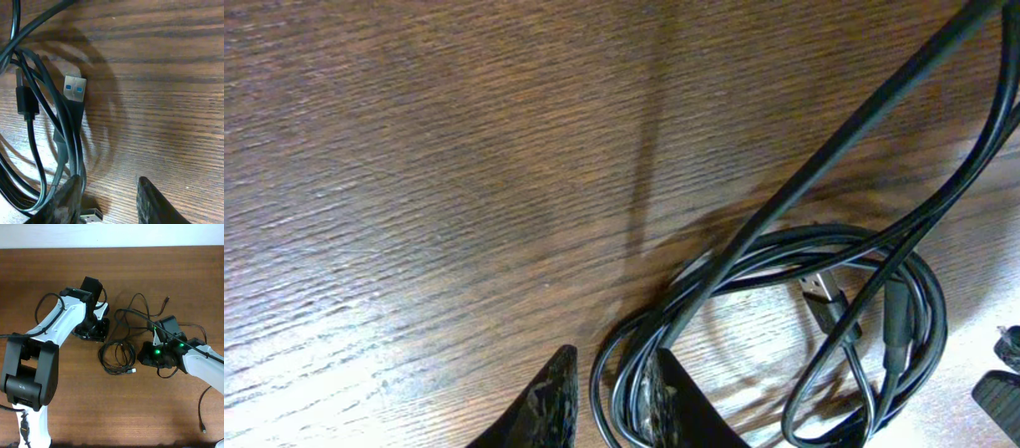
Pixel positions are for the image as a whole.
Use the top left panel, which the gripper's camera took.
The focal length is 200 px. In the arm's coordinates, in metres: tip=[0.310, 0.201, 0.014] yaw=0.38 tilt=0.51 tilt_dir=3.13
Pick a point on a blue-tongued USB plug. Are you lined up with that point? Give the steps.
Blue-tongued USB plug: at (74, 89)
Going straight down, the gripper lands at: (129, 164)
Offset right in the picture ≈ -0.033 m
Offset up in the picture ≈ 0.041 m
Picture right, in the arm's axes = (cos(yaw), sin(yaw)) = (cos(0.38), sin(0.38)) = (0.929, 0.371)
Picture up, in the arm's axes = (-sin(yaw), cos(yaw)) = (-0.371, 0.929)
Move = offset right · picture right + offset up · picture up = -0.033 · (0.929, 0.371) + 0.041 · (-0.371, 0.929) = (-0.046, 0.026) m
Target = tip + move = (0.310, 0.201) + (-0.046, 0.026) = (0.264, 0.227) m
Distance to move = √((-0.046)² + 0.026²) = 0.053 m
Lined up (within 0.02 m)? 0.053 ≥ 0.02, so no
